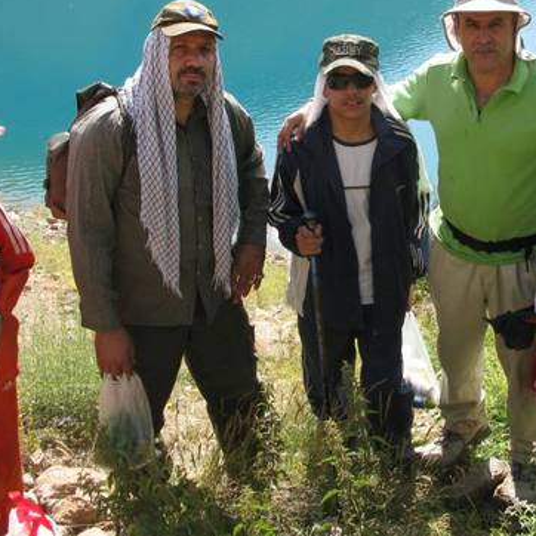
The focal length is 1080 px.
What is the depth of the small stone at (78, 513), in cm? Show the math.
Edges: (50, 511), (99, 512)
Real size ≈ 13.0 cm
Size in the image = sqrt((99 - 50)^2 + (512 - 511)^2) = 49 px
Depth = focal length * real size / size in the image = 1080 * 13.0 / 49 = 286.5 cm
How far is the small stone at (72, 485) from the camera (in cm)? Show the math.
Edges: (34, 493), (105, 471)
Real size ≈ 20.1 cm
Size in the image = sqrt((105 - 34)^2 + (493 - 471)^2) = 74 px
Depth = focal length * real size / size in the image = 1080 * 20.1 / 74 = 293.4 cm
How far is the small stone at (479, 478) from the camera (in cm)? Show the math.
Edges: (445, 476), (509, 470)
Real size ≈ 18.0 cm
Size in the image = sqrt((509 - 445)^2 + (476 - 470)^2) = 64 px
Depth = focal length * real size / size in the image = 1080 * 18.0 / 64 = 303.8 cm
